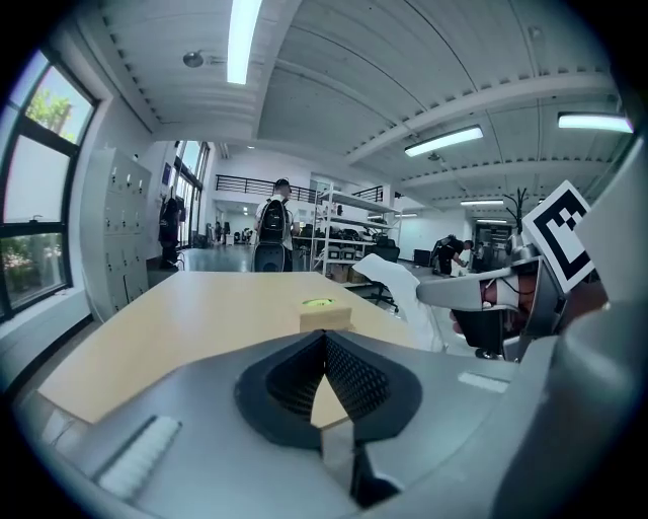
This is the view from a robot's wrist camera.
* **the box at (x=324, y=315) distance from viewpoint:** 40 centimeters
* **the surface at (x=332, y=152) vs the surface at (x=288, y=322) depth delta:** 232 centimeters
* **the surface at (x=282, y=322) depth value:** 45 centimeters
